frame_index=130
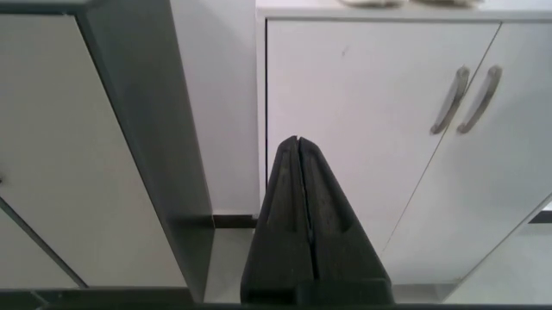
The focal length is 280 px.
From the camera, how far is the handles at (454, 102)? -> 37.0 centimeters
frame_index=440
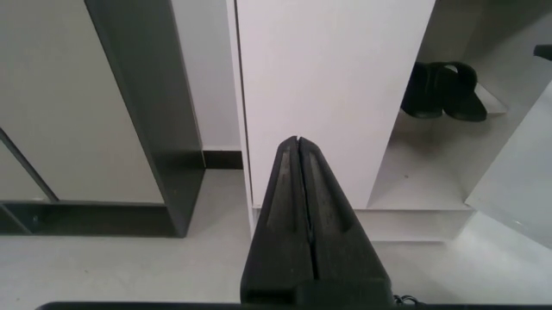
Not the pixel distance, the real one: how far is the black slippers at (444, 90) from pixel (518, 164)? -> 19.4 centimeters
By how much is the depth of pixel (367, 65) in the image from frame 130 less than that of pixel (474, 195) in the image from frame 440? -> 26.5 centimeters
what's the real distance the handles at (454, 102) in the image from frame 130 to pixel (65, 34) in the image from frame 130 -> 47.6 centimeters
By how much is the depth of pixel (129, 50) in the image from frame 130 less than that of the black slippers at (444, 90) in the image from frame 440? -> 15.7 centimeters
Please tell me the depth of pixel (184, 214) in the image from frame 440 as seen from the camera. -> 71.4 centimeters
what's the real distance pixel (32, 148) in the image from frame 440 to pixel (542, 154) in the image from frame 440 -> 92.8 centimeters
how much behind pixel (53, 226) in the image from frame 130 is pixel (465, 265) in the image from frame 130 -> 15.8 centimeters
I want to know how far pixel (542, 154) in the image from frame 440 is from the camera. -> 48.6 centimeters
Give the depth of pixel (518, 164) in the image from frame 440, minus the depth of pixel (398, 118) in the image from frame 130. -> 13.7 centimeters
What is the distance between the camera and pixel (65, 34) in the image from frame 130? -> 30.3 centimeters
